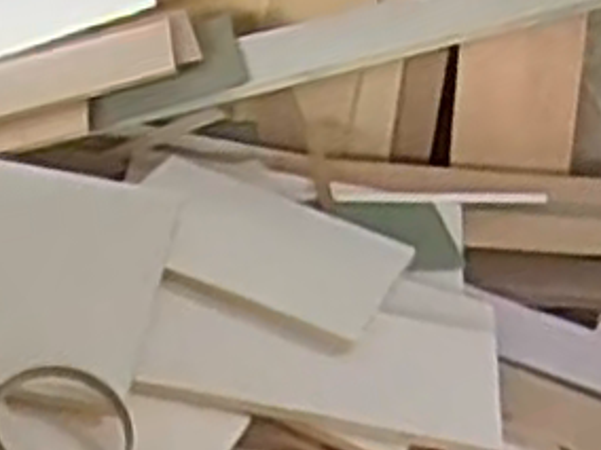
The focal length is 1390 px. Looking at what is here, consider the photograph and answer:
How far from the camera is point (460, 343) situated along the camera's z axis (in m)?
1.733

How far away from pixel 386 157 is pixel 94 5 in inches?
21.46

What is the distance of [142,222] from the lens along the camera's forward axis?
1.814 metres

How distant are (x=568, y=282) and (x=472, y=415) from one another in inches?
18.25

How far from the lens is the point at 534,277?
2.100 meters

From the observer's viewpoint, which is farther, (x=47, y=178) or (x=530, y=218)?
(x=530, y=218)

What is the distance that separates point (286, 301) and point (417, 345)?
216mm

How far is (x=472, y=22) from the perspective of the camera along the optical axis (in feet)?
7.352

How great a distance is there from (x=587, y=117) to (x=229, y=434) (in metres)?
1.265

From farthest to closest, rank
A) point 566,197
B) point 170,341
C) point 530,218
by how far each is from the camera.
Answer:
1. point 566,197
2. point 530,218
3. point 170,341

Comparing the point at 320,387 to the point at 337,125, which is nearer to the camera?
the point at 320,387

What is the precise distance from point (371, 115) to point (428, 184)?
157mm

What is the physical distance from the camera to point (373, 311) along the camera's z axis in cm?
186.8

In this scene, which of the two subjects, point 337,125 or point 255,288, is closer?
point 255,288

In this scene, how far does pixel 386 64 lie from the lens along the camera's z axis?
2.266 meters

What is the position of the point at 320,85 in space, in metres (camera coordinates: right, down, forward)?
(0.033, -0.229, 2.283)

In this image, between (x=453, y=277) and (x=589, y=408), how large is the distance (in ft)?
1.028

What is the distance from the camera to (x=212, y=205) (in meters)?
1.836

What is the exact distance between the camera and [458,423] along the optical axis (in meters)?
1.690

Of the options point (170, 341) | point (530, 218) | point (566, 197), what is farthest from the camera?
point (566, 197)

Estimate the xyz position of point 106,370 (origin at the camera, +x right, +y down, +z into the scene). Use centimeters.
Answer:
(-22.7, 17.1, 162.9)

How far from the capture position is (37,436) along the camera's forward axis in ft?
4.922

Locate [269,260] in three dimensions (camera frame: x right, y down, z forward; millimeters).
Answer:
(-41, 48, 1851)
